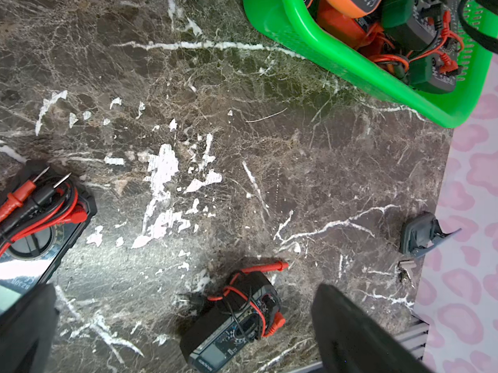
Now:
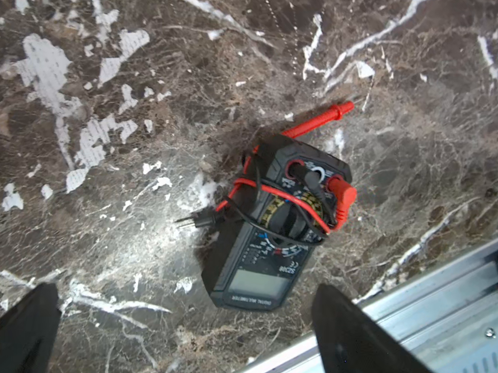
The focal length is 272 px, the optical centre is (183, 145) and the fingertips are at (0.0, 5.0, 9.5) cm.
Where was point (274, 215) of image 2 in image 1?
[244, 318]
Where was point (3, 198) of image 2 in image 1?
[90, 233]
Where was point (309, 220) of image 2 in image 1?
[258, 328]
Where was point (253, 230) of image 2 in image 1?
[232, 323]
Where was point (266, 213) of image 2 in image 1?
[242, 316]
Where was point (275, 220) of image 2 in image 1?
[242, 321]
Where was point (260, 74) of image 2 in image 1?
[257, 227]
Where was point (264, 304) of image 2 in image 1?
[208, 369]
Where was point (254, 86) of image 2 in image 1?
[252, 232]
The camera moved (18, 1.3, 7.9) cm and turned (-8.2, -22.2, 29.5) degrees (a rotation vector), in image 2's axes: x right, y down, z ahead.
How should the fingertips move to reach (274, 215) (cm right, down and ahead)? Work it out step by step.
Same point in image 1: (244, 318)
Lens distortion: small
With the camera's turn undone = (244, 318) rotated by (8.2, 22.2, -29.5) degrees = (446, 215)
Parallax in x = 446 − 274 = 172 px
Pixels from centre = 446 − 183 = 263 px
Depth = (focal length × move right − pixels from centre × move ahead) / parallax = (272 × 18 − 263 × 7.9) / 172 = (4896 − 2077.7) / 172 = 2818.3 / 172 = 16.4 cm
Right of the camera ≈ 5.5 cm
Down from the camera ≈ 4.0 cm
Offset = (right, down, depth) − fingertips = (5.5, 4.0, 16.4) − (0.0, 5.0, 9.5) = (5.5, -1.0, 6.9) cm
Between the fingers? no
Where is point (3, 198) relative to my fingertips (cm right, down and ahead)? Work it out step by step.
Same point in image 1: (90, 233)
Lens distortion: small
With the camera's turn undone = (90, 233) rotated by (8.2, 22.2, -29.5) degrees = (238, 197)
Parallax in x = 238 − 3 = 235 px
Pixels from centre = 238 − 183 = 55 px
Depth = (focal length × move right − pixels from centre × move ahead) / parallax = (272 × 18 − 55 × 7.9) / 235 = (4896 − 434.5) / 235 = 4461.5 / 235 = 19.0 cm
Right of the camera ≈ -12.6 cm
Down from the camera ≈ 3.4 cm
Offset = (right, down, depth) − fingertips = (-12.6, 3.4, 19.0) − (0.0, 5.0, 9.5) = (-12.6, -1.6, 9.5) cm
Between the fingers? no
